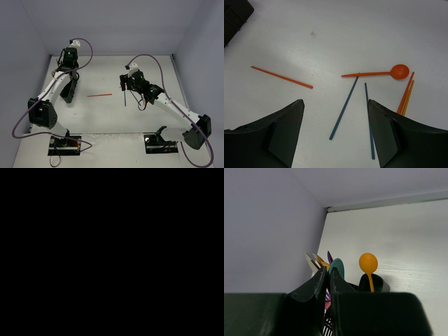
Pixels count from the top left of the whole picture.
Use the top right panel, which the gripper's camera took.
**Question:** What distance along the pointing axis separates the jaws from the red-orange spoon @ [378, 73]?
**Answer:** 0.177 metres

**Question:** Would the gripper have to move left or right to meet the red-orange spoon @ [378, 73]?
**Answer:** right

